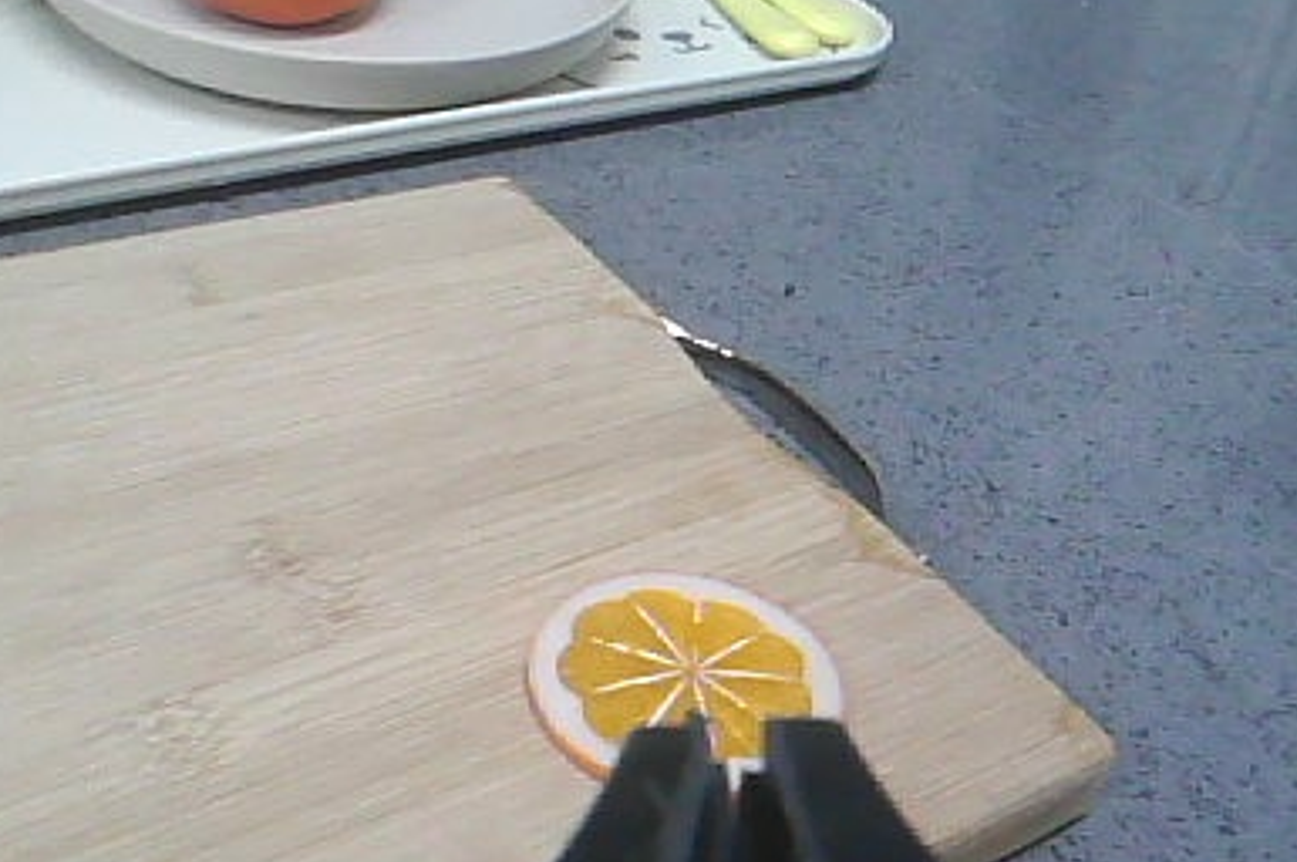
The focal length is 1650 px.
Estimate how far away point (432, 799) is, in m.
0.28
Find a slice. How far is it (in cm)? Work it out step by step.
Location: (651, 648)
Edge pixels: (529, 681), (828, 661)
Apparent span = sqrt((828 - 529)^2 + (681 - 661)^2) = 300 px
Physical span: about 5.7 cm
Distance = focal length * physical span / apparent span = 1650 * 5.7 / 300 = 31.4 cm
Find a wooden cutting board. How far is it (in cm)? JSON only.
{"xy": [106, 772], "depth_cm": 27.6}
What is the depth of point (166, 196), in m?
0.45
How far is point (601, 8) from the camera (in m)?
0.57
